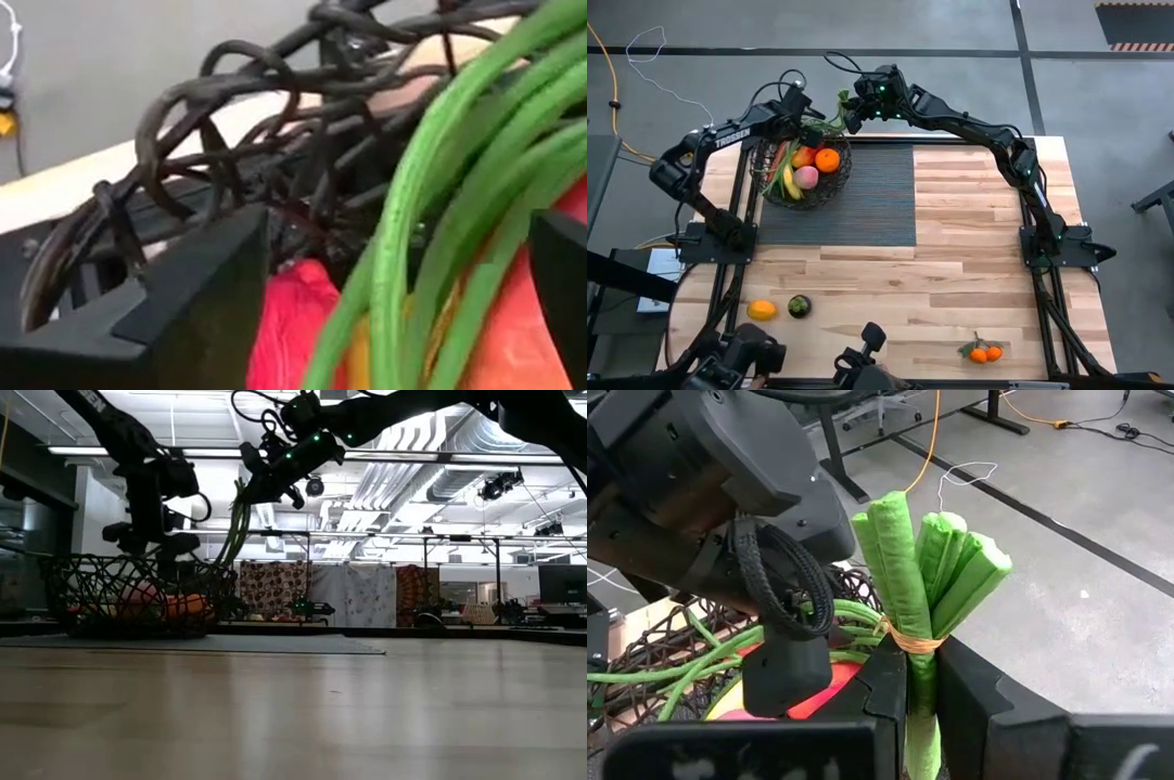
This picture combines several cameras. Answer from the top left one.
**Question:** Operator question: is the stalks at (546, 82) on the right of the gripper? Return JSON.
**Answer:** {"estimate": true}

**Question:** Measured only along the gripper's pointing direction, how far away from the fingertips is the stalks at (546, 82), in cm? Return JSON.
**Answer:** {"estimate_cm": 5.3}

